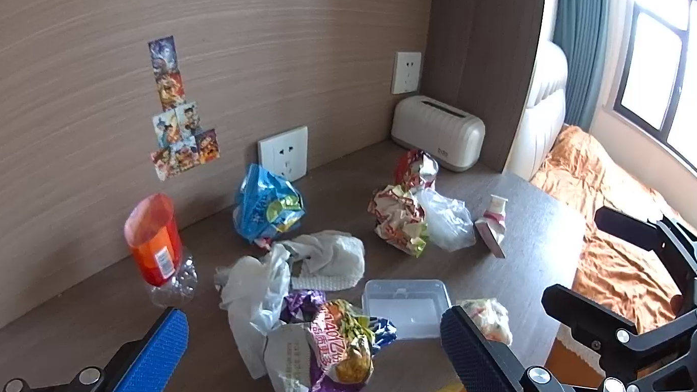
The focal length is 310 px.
A gripper closing on the blue packet @ x=269, y=208 needs an opening of about 7.9 centimeters.
The z-distance from the camera to the blue packet @ x=269, y=208 is 35.7 centimeters.
